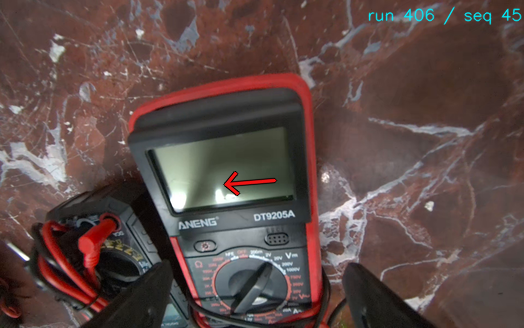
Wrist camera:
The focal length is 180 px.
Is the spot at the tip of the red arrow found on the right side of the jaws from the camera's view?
No.

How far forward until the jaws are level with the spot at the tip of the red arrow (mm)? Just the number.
14

